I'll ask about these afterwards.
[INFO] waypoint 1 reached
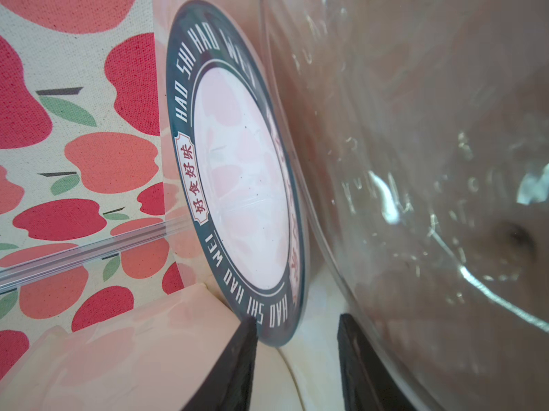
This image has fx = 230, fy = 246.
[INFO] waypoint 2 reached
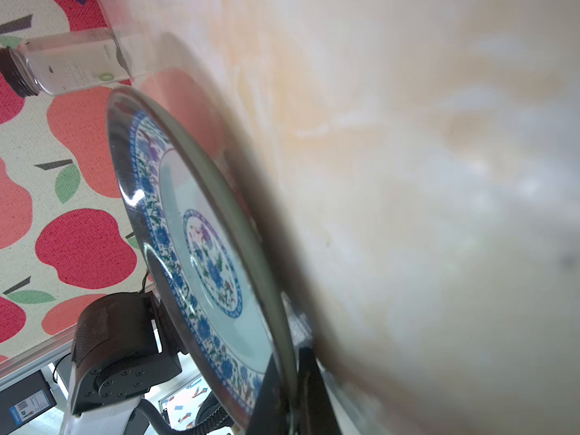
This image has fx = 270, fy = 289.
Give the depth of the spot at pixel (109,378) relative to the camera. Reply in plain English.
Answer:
That's 20 cm.
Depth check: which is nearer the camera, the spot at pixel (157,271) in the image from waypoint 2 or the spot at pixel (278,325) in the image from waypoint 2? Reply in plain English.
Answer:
The spot at pixel (278,325) in the image from waypoint 2 is closer.
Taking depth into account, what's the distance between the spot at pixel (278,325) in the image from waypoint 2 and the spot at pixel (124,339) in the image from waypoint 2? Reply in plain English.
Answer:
20 cm or so.
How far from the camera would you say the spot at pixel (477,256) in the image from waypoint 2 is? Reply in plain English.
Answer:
I'd estimate 3 cm.
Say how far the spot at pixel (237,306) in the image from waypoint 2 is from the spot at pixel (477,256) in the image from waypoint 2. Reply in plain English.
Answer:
Close to 12 cm.
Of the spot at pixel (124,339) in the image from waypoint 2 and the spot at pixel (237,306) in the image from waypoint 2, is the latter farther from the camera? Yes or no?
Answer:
no
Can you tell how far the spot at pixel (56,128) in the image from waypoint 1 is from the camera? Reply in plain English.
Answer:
Its depth is about 36 cm.
